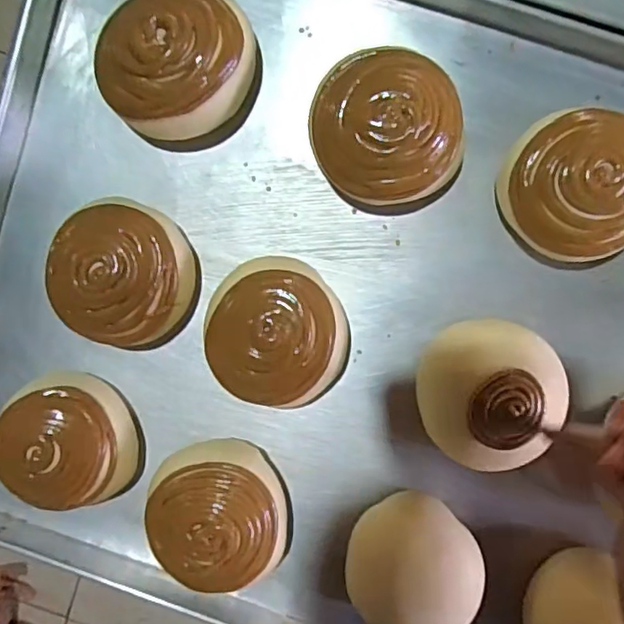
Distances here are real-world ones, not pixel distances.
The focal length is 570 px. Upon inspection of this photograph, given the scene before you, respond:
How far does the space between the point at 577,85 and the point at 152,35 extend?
0.27 m

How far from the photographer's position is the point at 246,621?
0.43 meters

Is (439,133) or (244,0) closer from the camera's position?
(439,133)

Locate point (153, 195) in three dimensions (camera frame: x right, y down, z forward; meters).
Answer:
(-0.112, -0.083, 0.404)

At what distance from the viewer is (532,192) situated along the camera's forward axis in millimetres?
340

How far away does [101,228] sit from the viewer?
359mm

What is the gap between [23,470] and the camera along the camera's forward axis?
373mm

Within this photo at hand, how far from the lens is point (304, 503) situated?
42.7 centimetres

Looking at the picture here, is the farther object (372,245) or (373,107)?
(372,245)

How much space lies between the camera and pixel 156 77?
1.111 ft

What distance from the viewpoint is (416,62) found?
337 mm

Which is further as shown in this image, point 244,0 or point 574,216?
point 244,0

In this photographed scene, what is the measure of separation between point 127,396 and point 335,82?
0.26 metres

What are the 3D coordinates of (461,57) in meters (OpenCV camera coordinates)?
(0.098, -0.166, 0.370)

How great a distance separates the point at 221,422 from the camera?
41.3cm

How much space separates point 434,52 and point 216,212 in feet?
0.59

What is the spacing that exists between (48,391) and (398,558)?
251 mm

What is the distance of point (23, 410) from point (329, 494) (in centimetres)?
21.7

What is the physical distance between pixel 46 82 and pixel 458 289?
0.32 metres

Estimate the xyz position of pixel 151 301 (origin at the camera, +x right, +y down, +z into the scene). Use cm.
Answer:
(-10.2, -0.7, 36.6)

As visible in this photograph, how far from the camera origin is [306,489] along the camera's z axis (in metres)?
0.43
